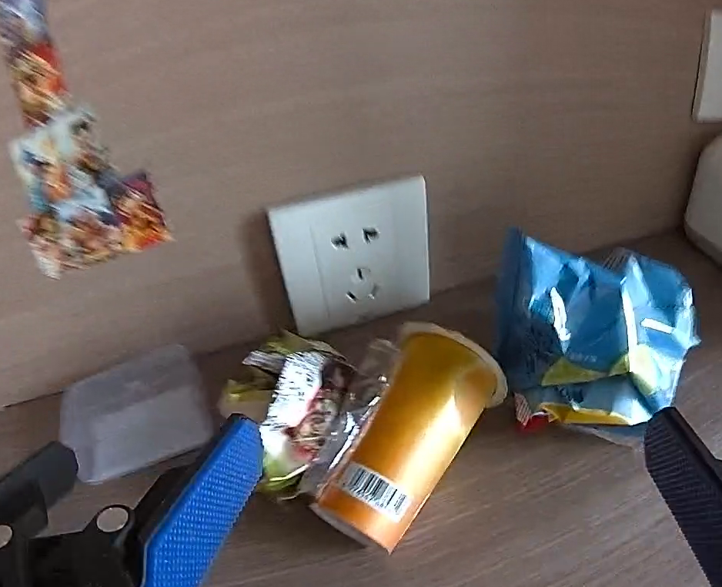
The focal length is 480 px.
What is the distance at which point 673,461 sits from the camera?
81mm

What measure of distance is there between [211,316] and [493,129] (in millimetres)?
194

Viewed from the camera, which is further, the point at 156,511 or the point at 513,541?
the point at 513,541

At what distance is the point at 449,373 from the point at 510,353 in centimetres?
2.8

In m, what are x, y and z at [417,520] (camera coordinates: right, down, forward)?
(0.021, 0.097, 0.185)

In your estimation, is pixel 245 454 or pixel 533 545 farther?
pixel 533 545

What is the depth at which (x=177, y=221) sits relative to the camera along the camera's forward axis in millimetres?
234

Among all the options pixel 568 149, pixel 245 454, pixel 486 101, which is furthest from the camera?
pixel 568 149

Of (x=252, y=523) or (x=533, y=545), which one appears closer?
(x=533, y=545)

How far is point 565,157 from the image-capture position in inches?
10.39

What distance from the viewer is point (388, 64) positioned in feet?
0.692

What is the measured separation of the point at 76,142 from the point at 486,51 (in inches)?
8.34

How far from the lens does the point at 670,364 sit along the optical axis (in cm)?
16.4

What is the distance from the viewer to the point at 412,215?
256mm

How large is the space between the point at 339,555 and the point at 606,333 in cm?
14.0

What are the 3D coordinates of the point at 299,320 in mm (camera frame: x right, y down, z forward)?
(-36, 16, 276)

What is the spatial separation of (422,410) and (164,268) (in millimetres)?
160

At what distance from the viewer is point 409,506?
163 millimetres

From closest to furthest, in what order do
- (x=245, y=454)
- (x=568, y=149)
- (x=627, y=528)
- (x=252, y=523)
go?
(x=245, y=454), (x=627, y=528), (x=252, y=523), (x=568, y=149)

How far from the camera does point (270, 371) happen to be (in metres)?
0.196

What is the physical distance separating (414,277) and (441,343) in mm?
89

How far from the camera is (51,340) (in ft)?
0.823

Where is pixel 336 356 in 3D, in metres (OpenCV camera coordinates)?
(-0.011, 0.027, 0.208)
